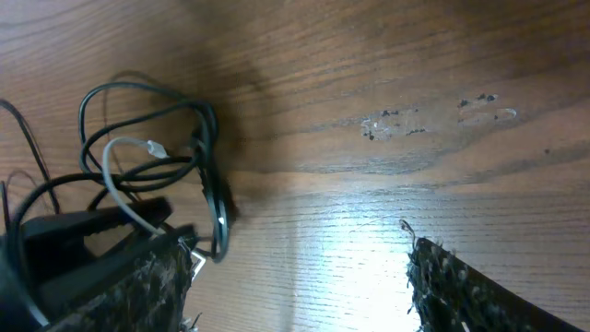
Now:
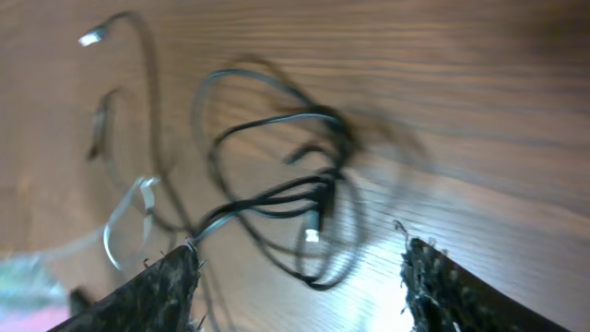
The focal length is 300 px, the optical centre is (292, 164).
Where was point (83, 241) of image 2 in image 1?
out of view
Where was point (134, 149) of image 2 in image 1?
hidden
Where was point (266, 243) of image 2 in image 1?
hidden
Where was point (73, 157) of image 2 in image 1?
out of view
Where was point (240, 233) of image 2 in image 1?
hidden
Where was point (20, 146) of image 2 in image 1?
out of view
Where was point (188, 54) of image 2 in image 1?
[63, 125]
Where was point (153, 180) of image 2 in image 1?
hidden
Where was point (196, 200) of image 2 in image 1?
hidden
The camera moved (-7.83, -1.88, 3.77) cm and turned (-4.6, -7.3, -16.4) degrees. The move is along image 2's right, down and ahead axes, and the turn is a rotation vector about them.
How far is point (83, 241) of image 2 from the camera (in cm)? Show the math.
Same point in image 1: out of view, so can't triangulate
Depth by eye: about 58.8 cm
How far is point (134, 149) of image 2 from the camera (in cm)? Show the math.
Same point in image 1: hidden, so can't triangulate
Depth by eye: about 42.4 cm
